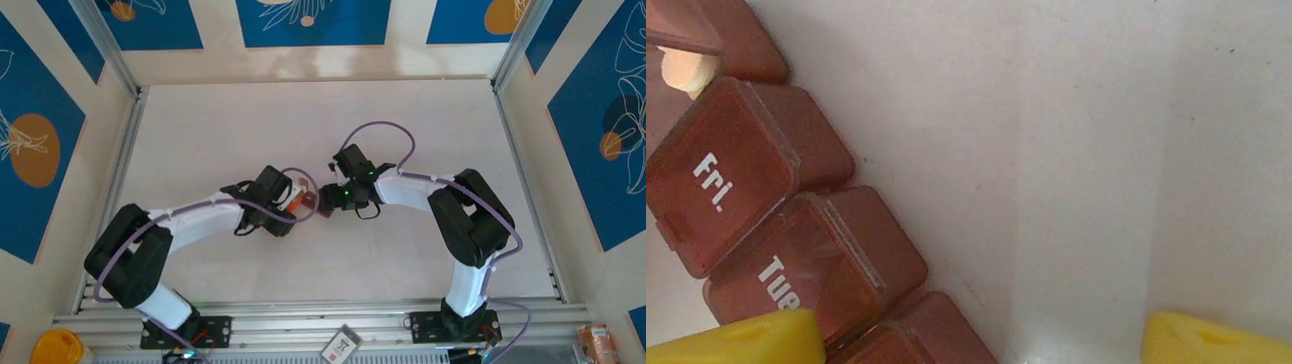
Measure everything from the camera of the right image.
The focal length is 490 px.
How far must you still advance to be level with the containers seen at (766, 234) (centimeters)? About 0.5 cm, forward only.
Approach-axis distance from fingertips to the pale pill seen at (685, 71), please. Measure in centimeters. About 2.2 cm along the axis.
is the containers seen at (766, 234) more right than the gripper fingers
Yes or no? No.
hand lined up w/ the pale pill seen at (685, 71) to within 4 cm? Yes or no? No.
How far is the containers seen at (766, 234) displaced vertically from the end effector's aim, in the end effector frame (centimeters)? Move 1.9 cm up.
